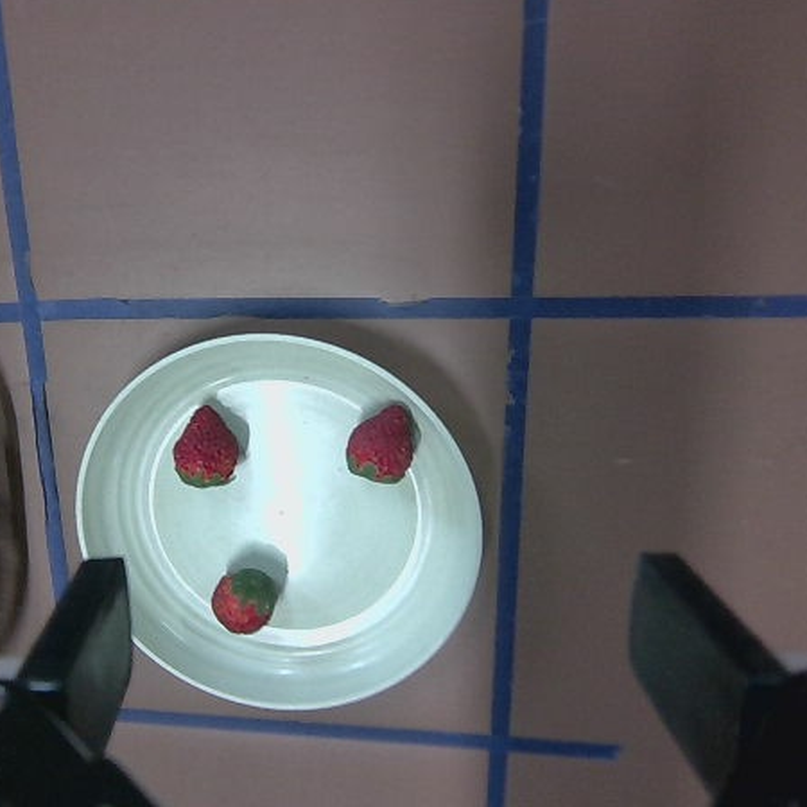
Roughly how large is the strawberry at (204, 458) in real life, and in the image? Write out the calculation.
Real span ≈ 3.2 cm
Edges: (190, 483), (225, 424)
Span in pixels = √((225 - 190)² + (483 - 424)²) = 69 px
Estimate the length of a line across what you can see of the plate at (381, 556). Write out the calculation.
Real span ≈ 19.4 cm
Edges: (181, 350), (382, 690)
Span in pixels = √((382 - 181)² + (690 - 350)²) = 395 px
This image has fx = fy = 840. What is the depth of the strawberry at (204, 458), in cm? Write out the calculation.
Distance = focal length · real span / span in pixels = 840 · 3.2 / 69 = 39.0 cm
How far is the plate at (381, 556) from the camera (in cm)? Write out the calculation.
Distance = focal length · real span / span in pixels = 840 · 19.4 / 395 = 41.3 cm
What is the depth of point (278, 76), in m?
0.365
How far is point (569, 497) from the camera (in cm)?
39.8
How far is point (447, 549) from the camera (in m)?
0.399
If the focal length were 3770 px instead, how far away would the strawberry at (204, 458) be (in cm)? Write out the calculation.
Distance = focal length · real span / span in pixels = 3770 · 3.2 / 69 = 174.8 cm
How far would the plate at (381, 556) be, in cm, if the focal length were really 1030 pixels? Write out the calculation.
Distance = focal length · real span / span in pixels = 1030 · 19.4 / 395 = 50.6 cm
